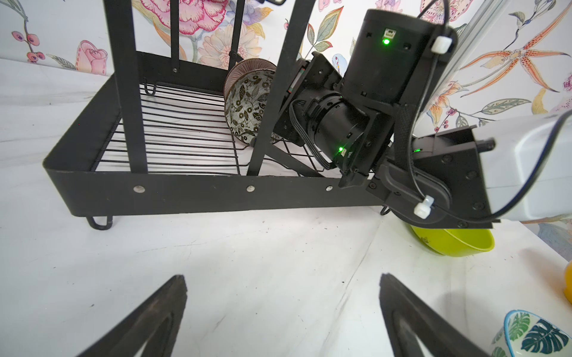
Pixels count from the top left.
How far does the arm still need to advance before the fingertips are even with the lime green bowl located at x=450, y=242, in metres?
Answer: Approx. 0.136 metres.
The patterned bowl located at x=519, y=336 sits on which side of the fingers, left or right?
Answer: Going by the photo, right.
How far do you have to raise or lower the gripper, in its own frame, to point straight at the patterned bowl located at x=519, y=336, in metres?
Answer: The up/down move of the end effector in its own frame that lines it up with the patterned bowl located at x=519, y=336 is 0.140 metres down.
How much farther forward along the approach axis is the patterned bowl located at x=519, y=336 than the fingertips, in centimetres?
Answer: Roughly 4.8 centimetres.
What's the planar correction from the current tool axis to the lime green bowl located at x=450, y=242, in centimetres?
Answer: Go 22.4 centimetres to the right and 10.8 centimetres down.
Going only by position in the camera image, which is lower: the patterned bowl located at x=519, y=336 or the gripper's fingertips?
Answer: In the camera image, the patterned bowl located at x=519, y=336 appears lower than the gripper's fingertips.
